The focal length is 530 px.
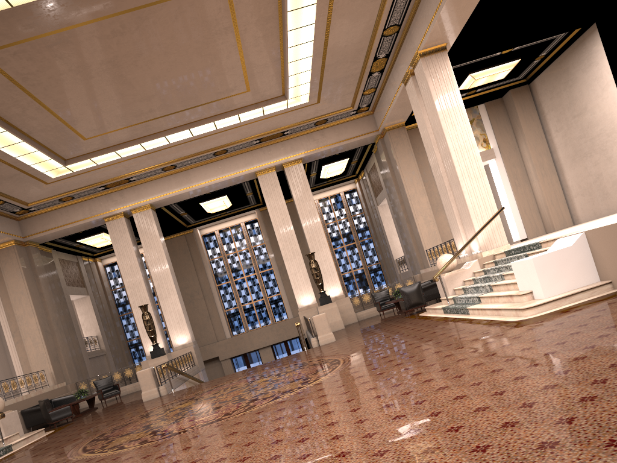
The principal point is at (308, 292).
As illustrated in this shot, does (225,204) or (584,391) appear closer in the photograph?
(584,391)

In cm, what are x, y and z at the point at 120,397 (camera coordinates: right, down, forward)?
(-637, 355, 1795)

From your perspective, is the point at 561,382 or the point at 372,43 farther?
the point at 372,43

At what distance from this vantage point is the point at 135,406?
13520mm

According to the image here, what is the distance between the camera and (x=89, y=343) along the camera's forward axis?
2289 cm

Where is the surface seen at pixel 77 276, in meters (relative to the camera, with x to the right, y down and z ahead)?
(-10.20, -0.71, 23.44)

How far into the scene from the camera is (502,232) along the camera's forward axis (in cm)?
1322

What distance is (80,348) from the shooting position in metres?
21.2

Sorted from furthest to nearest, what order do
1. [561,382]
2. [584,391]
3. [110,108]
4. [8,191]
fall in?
[8,191] > [110,108] > [561,382] > [584,391]

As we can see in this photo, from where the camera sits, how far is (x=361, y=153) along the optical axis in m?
22.3

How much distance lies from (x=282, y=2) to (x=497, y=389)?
985 centimetres

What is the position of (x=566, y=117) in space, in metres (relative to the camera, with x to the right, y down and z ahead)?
(8.63, -5.86, 17.78)

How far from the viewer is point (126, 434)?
8931 mm

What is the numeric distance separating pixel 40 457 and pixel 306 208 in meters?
12.7

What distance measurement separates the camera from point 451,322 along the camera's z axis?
34.0ft

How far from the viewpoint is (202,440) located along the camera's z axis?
6.39 meters

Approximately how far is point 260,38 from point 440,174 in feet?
19.0

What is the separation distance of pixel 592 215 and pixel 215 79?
42.9 feet

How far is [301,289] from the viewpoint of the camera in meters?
19.5

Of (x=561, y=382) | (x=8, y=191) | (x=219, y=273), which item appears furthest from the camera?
(x=219, y=273)

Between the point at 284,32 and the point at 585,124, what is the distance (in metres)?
10.4

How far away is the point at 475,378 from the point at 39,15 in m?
9.51

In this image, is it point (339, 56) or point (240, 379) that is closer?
point (240, 379)
